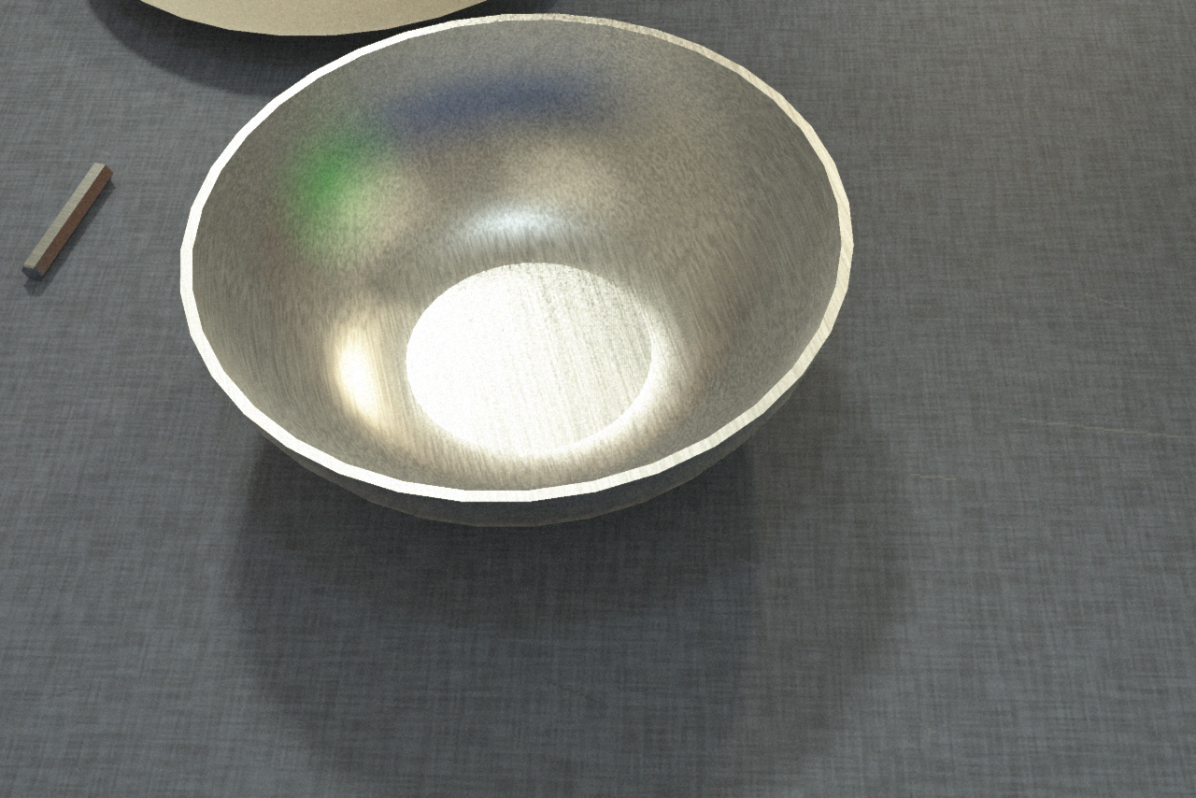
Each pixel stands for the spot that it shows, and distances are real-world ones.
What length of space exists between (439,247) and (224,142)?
92 mm

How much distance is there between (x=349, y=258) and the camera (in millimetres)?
460

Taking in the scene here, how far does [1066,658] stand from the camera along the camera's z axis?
1.276 ft

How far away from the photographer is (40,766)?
1.245 feet

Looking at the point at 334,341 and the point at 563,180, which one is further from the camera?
the point at 563,180

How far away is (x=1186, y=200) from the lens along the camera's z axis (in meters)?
0.484

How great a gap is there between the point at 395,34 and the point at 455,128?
0.088m

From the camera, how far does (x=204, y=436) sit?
439 millimetres

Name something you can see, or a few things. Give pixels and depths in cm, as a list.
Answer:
- bowl [517, 266]: 47.0 cm

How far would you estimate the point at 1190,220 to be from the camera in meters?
0.478

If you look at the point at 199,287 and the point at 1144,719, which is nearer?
the point at 1144,719

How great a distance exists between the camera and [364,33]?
1.788ft

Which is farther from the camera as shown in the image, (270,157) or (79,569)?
(270,157)

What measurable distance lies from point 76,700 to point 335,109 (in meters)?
0.178

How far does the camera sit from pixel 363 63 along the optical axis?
0.454 meters

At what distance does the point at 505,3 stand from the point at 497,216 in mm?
112

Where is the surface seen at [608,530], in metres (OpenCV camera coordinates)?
(0.003, 0.034, 0.416)

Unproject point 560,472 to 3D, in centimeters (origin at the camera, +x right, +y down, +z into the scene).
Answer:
(-1.0, 1.9, 42.1)
